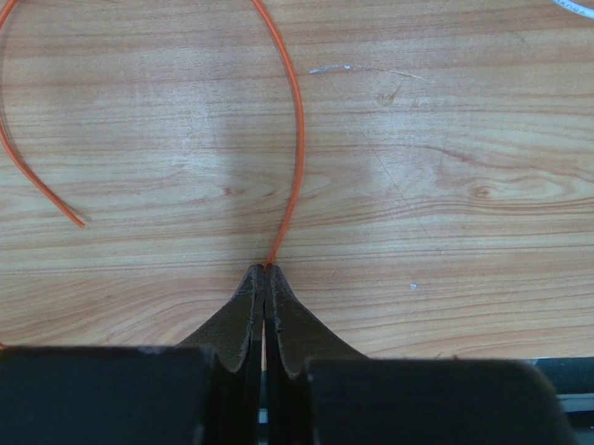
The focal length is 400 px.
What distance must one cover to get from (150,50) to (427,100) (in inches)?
3.51

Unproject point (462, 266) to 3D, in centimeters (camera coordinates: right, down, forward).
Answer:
(6.2, 1.6, 15.6)

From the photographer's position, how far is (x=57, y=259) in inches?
5.77

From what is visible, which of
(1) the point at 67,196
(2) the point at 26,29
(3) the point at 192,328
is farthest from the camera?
(3) the point at 192,328

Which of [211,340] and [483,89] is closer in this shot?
[211,340]

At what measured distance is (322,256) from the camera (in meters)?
0.152

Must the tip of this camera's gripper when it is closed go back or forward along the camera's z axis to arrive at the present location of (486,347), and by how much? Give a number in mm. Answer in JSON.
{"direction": "forward", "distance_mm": 22}

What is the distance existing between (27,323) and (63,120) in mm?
88

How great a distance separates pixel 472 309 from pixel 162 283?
4.81 inches

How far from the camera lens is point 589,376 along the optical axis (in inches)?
7.02

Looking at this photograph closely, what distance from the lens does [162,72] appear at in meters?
0.125

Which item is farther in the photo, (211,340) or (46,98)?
(46,98)

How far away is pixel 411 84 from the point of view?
5.14 inches

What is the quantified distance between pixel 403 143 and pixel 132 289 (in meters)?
0.114

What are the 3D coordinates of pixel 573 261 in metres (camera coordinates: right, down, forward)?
(0.103, 0.015, 0.157)

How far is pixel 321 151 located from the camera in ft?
0.449

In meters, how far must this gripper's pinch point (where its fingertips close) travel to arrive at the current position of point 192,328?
0.040

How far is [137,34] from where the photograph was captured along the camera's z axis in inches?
4.73

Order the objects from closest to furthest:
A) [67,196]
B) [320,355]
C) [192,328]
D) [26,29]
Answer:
[320,355] → [26,29] → [67,196] → [192,328]

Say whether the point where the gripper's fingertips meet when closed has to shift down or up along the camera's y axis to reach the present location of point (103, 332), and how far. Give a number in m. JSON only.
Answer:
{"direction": "down", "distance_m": 0.026}

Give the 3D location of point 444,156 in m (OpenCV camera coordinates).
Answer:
(0.049, -0.022, 0.140)

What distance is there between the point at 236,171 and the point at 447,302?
97 millimetres

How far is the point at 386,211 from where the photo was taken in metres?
0.146

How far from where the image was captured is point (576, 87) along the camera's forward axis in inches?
5.25

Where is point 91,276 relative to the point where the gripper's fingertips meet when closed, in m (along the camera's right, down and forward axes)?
(-0.068, 0.001, 0.001)

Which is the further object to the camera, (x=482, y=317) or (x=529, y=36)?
(x=482, y=317)

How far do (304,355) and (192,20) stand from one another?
10.3 centimetres
